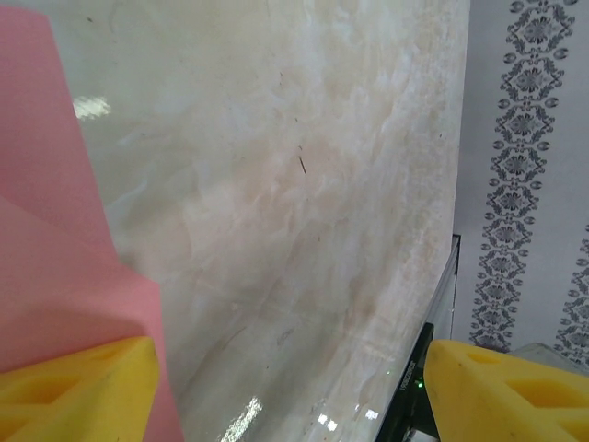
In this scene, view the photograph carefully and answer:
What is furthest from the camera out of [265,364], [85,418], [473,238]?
[473,238]

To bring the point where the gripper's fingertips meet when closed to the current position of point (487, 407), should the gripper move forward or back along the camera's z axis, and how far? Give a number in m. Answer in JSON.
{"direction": "back", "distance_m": 0.028}

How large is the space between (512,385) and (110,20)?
11.4 centimetres

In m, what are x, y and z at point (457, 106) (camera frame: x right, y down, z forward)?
(0.208, -0.144, 0.441)

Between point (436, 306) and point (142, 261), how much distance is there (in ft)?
1.63

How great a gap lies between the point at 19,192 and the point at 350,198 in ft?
0.53

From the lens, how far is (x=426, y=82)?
0.31m

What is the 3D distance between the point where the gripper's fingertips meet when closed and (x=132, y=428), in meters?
0.04

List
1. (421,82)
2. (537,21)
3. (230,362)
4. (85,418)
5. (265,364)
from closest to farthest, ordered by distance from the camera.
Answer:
1. (85,418)
2. (230,362)
3. (265,364)
4. (421,82)
5. (537,21)

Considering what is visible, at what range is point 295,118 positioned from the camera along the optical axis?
0.15 m

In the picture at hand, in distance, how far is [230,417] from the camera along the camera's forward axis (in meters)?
0.14

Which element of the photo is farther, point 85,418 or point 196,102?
point 196,102

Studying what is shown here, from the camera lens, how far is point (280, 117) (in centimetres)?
14.0

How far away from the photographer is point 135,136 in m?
0.09

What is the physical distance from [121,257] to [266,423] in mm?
117

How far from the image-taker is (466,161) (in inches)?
21.77

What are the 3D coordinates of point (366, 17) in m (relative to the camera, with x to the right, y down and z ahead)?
(0.041, -0.109, 0.190)

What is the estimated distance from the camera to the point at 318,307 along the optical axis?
19.4 cm

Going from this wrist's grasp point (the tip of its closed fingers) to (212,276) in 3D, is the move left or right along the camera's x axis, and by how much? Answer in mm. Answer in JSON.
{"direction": "left", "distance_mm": 26}

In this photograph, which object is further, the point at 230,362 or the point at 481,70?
the point at 481,70

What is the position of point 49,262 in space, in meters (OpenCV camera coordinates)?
(-0.052, 0.008, 0.077)

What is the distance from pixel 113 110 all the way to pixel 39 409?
62mm

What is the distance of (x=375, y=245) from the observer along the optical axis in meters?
0.26

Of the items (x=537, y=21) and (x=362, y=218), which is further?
(x=537, y=21)

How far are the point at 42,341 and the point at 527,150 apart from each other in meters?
0.60

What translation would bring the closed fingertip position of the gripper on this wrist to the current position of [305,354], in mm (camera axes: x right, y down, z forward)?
(8, 34, 96)

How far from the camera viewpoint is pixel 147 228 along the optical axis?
9.7 centimetres
